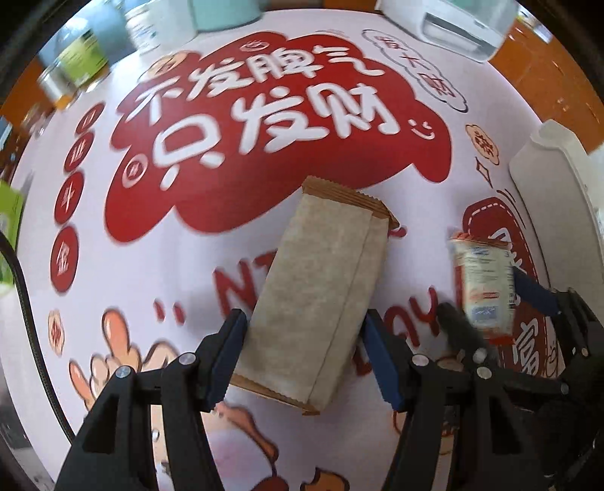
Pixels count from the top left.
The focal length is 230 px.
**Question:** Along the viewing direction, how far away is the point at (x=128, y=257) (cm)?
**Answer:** 12.7 cm

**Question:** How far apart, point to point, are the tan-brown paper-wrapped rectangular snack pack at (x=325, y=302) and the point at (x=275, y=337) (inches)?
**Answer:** 1.1 in

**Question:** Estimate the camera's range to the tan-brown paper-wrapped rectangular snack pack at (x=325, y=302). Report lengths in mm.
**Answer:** 107 mm

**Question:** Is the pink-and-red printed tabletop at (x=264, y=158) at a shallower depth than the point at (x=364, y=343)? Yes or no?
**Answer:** No

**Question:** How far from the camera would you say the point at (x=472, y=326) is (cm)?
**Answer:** 10.1 cm

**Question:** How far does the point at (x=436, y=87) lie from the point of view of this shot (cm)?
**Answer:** 19.2 cm

